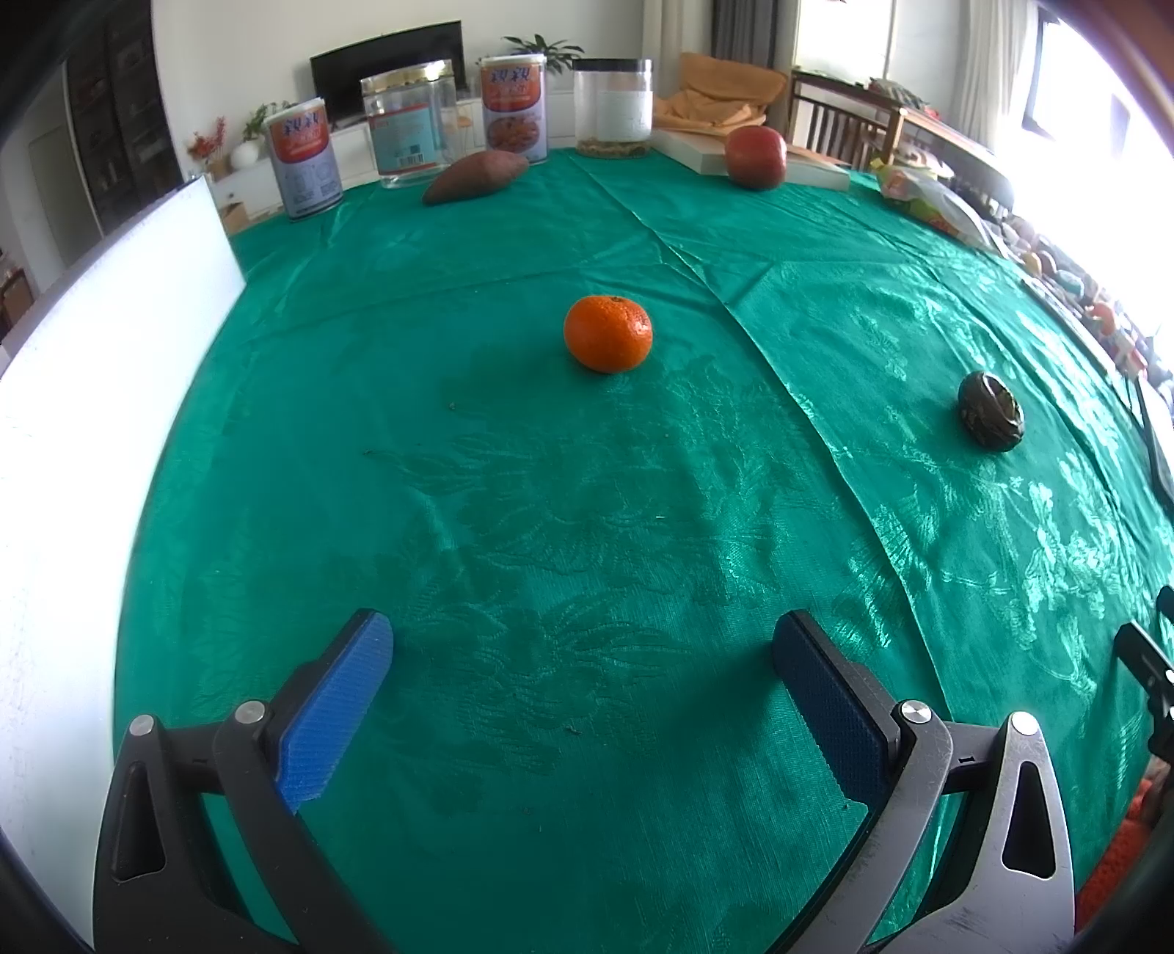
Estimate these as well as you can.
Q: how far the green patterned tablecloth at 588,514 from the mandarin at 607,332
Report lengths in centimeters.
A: Around 6.6 centimeters, point to point.
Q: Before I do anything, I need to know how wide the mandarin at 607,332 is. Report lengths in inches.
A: I'd estimate 1.3 inches.
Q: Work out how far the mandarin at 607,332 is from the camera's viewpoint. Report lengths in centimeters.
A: Roughly 15.5 centimeters from the viewpoint.
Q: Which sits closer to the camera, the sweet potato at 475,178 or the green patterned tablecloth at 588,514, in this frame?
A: the green patterned tablecloth
